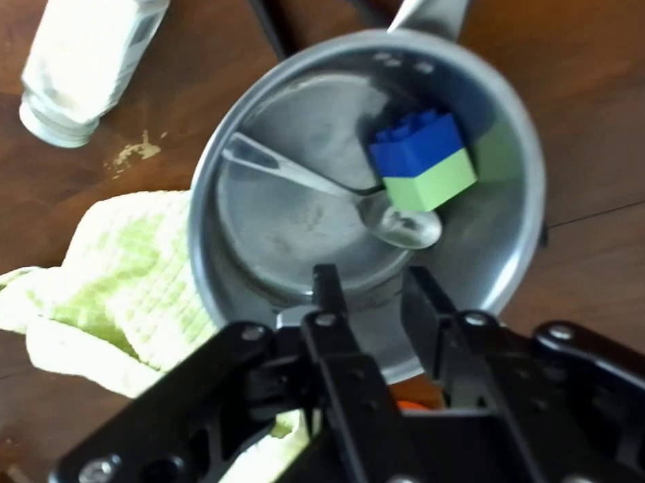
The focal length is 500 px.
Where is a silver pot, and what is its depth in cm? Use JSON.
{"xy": [406, 61], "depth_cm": 19.5}
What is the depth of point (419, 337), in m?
0.15
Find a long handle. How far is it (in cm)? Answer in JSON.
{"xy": [245, 151], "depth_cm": 23.2}
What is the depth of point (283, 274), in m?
0.29
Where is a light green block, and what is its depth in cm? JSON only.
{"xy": [418, 194], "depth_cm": 24.9}
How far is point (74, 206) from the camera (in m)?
0.38
